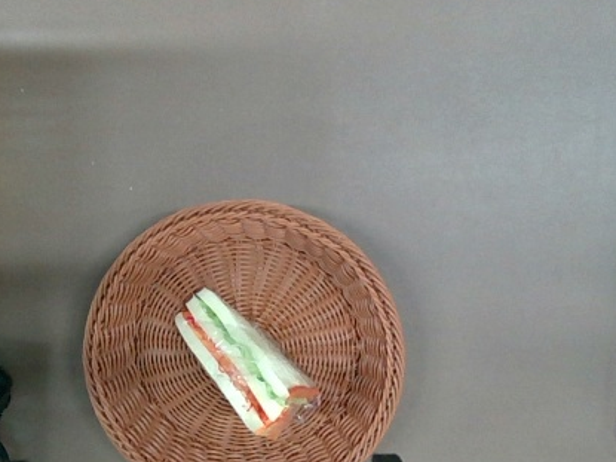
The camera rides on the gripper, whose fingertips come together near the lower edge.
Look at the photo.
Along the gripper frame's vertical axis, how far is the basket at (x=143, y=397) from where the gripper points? You'd move 13.8 cm down.
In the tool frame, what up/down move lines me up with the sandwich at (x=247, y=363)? You'd move 7.8 cm down.
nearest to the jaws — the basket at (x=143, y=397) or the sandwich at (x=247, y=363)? The answer is the sandwich.
